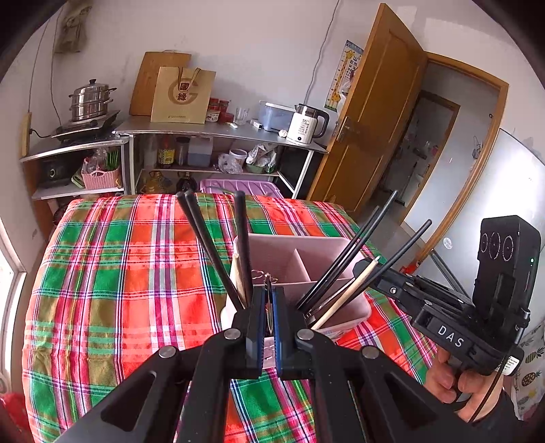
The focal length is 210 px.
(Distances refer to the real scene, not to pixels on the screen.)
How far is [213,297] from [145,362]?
235 millimetres

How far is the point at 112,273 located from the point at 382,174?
2.03 metres

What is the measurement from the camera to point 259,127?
1226 millimetres

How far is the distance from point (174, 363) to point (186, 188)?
1463mm

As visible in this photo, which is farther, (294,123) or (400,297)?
(294,123)

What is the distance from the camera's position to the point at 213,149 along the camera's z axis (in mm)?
1313

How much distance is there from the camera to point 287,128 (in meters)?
1.22

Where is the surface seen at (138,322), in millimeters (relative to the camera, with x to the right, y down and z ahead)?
(-172, 110, 219)

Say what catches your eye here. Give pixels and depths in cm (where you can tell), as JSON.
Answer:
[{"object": "pink divided utensil holder", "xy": [326, 248], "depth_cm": 24.7}, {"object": "thin metal utensil handle", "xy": [268, 283]}, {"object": "plaid tablecloth", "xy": [112, 258], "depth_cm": 27.3}]

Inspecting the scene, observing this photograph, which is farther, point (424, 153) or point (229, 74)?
point (424, 153)

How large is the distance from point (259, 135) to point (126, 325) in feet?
3.66

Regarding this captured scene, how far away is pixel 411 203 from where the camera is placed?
2.41 metres

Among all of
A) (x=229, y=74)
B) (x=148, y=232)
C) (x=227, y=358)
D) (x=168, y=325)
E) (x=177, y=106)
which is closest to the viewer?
(x=227, y=358)

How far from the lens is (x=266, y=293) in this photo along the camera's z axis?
4.57 inches

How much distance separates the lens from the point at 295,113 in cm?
102.8

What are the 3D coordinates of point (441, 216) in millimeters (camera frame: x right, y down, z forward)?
(2221, -290, 2026)

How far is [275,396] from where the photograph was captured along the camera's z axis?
20.3 cm

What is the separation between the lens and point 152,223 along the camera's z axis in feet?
1.18
